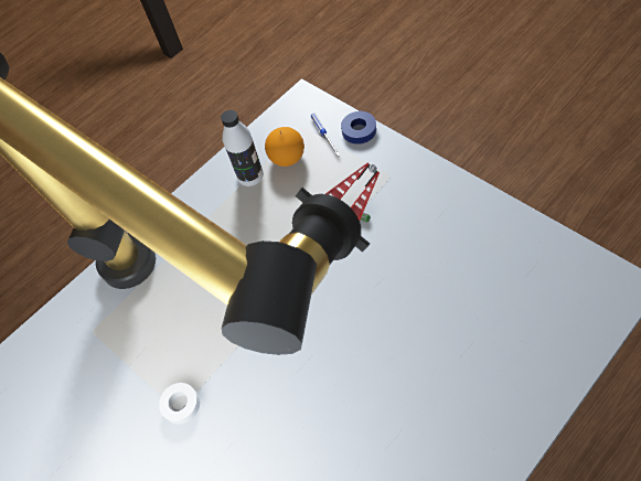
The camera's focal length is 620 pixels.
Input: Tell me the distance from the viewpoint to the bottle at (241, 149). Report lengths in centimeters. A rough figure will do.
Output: 112
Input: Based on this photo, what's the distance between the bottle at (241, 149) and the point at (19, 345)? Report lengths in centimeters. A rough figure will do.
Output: 53
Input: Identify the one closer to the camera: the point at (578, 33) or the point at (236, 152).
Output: point at (236, 152)
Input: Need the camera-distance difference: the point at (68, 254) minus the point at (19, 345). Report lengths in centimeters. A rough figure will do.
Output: 127
